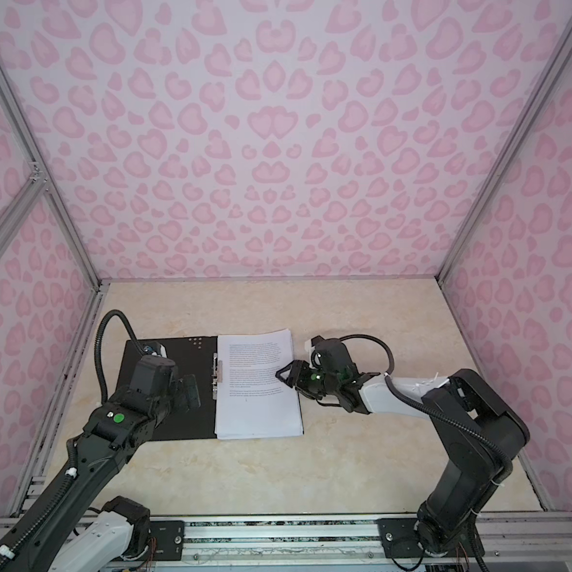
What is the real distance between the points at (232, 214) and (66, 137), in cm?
46.3
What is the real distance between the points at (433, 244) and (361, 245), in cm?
23.3
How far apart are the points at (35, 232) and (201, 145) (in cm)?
49.3
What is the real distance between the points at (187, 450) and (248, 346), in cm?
32.6
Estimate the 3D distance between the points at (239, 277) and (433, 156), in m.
0.665
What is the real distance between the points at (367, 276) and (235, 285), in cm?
45.7
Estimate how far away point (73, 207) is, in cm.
105.0
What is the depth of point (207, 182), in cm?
100.7
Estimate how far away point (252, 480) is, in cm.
83.0
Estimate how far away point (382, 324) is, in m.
1.108
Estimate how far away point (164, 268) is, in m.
1.240
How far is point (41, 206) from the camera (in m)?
0.983
